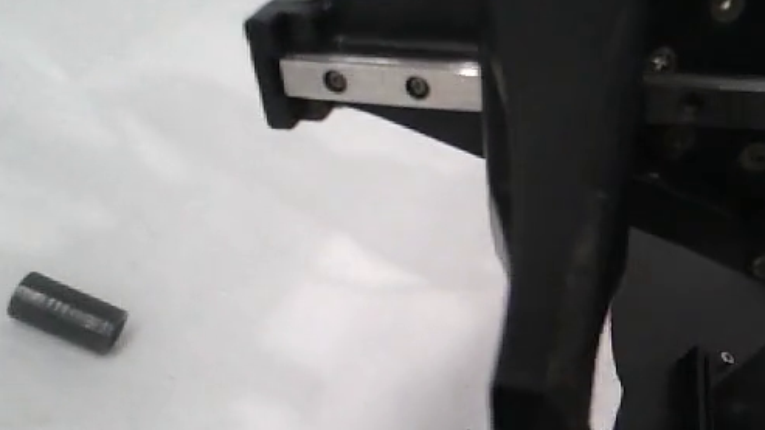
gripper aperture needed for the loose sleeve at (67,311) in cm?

1.6

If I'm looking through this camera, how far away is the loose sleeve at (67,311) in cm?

25.4

